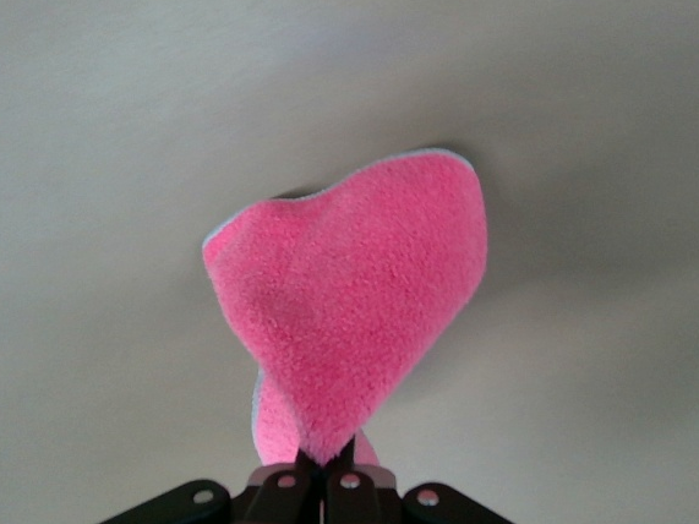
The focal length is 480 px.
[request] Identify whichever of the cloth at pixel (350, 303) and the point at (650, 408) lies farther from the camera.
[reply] The point at (650, 408)
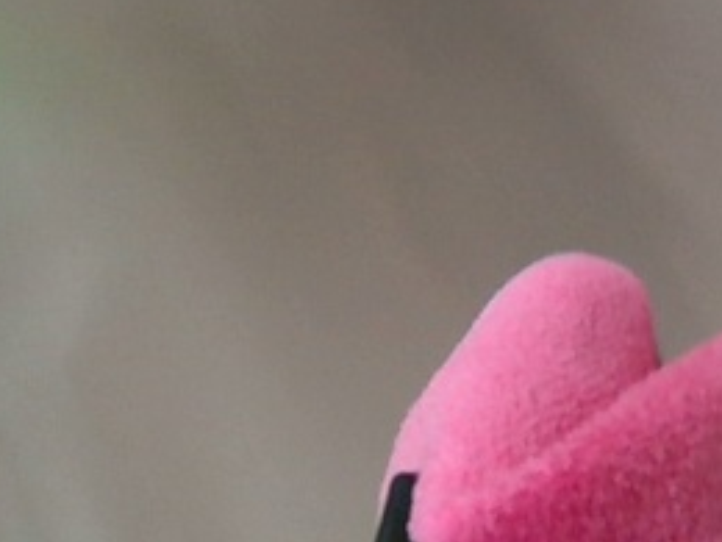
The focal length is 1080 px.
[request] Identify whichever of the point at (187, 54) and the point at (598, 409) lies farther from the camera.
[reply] The point at (187, 54)
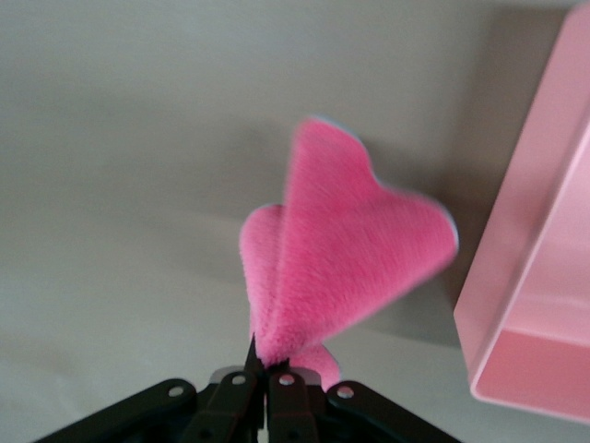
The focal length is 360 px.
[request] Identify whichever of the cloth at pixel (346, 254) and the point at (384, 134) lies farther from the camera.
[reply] The point at (384, 134)
